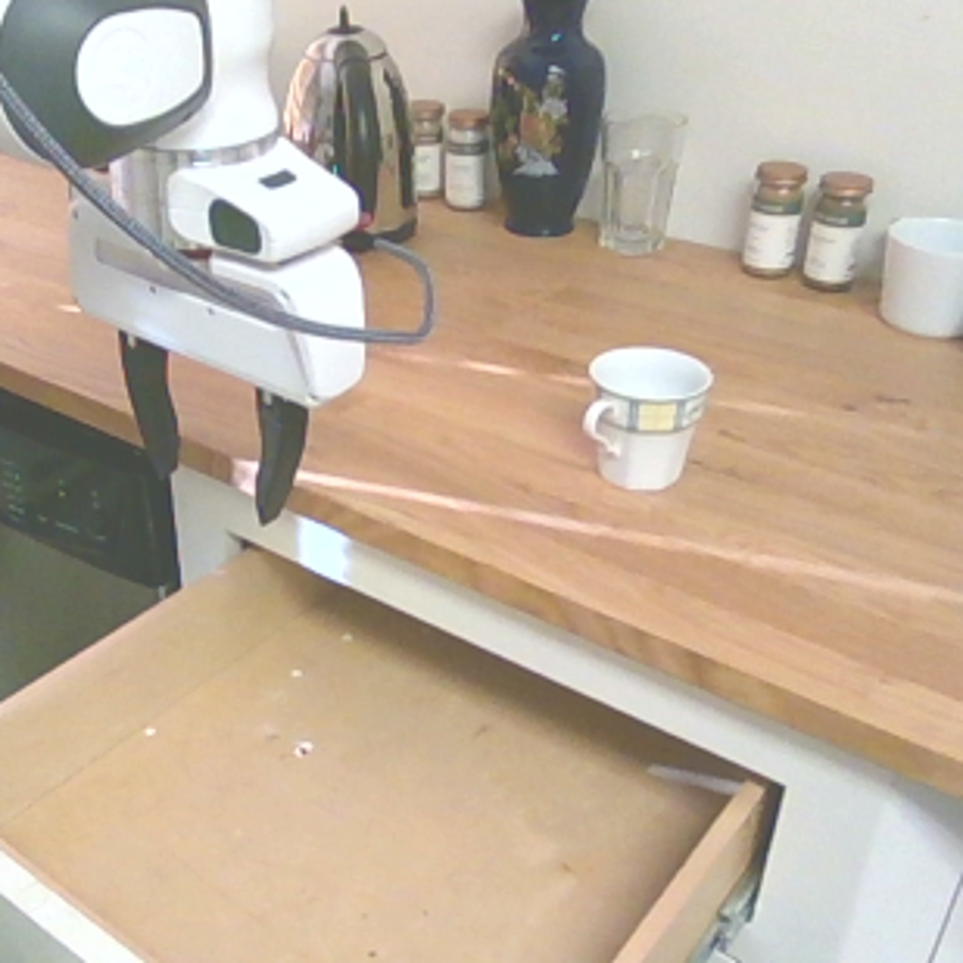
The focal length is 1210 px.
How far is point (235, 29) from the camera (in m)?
0.561
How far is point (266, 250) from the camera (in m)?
0.580
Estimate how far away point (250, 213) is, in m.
0.578
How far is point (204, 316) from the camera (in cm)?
65.3
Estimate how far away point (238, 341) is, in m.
0.643
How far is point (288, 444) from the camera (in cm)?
68.2
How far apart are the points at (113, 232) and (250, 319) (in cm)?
10.5
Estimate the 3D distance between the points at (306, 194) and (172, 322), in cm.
11.9
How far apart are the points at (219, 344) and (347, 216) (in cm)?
10.2
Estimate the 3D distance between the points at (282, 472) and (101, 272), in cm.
15.4
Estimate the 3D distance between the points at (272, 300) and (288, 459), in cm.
10.7
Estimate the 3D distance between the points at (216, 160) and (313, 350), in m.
0.102
